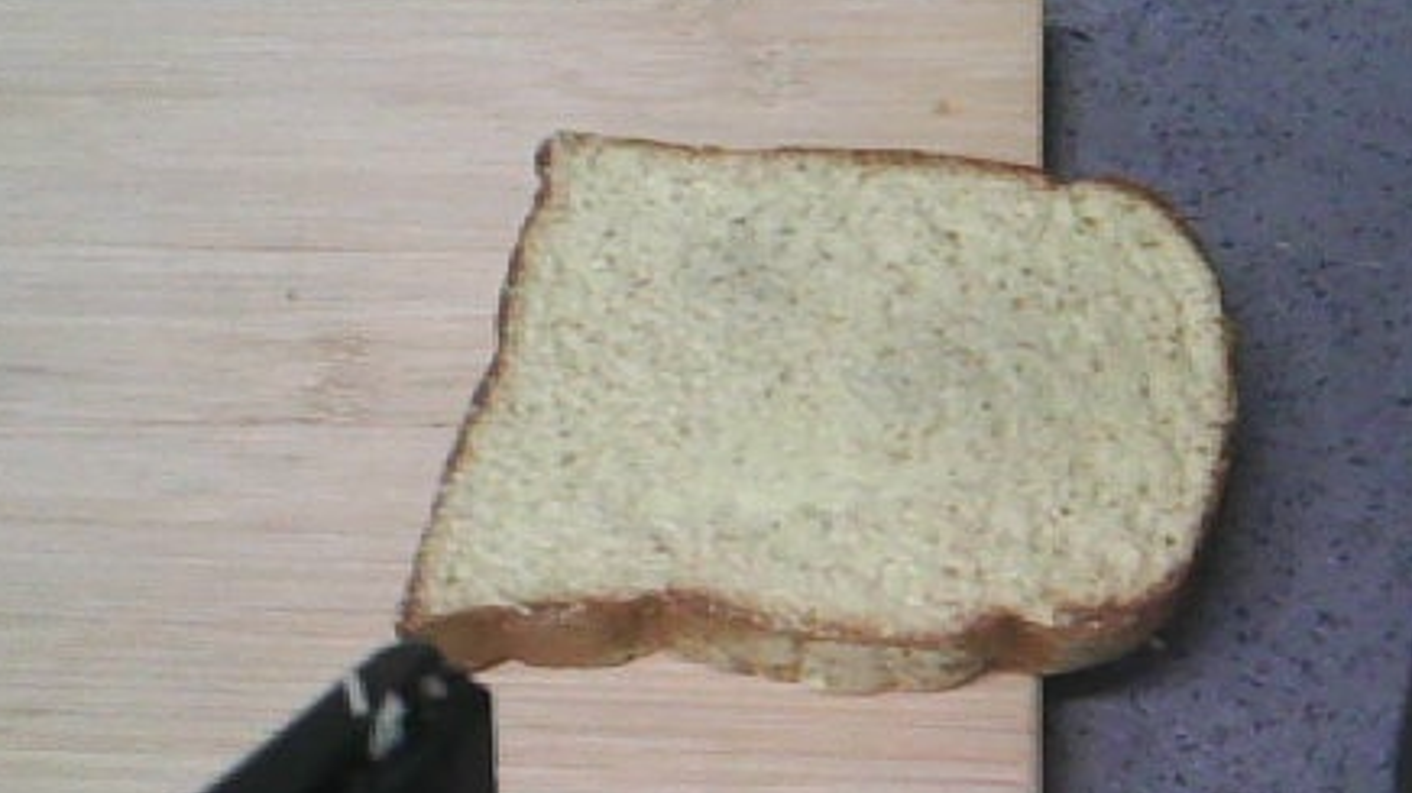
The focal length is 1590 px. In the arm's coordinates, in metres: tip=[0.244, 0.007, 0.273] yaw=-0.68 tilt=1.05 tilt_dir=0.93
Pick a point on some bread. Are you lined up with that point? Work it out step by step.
Bread: pixel (843, 412)
Going straight down, the gripper lands: below the image
Gap right in the image ≈ -0.024 m
Gap up in the image ≈ 0.120 m
Image right, in the arm's axes = (cos(yaw), sin(yaw)) = (cos(-0.68), sin(-0.68)) = (0.778, -0.629)
Image up, in the arm's axes = (-sin(yaw), cos(yaw)) = (0.629, 0.778)
Move = gap right × image right + gap up × image up = -0.024 × (0.778, -0.629) + 0.120 × (0.629, 0.778) = (0.057, 0.108) m
Goal = tip + move = (0.244, 0.007) + (0.057, 0.108) = (0.301, 0.115) m
Distance to move = √(0.057² + 0.108²) = 0.122 m
Lined up (within 0.02 m)? 0.122 ≥ 0.02, so no
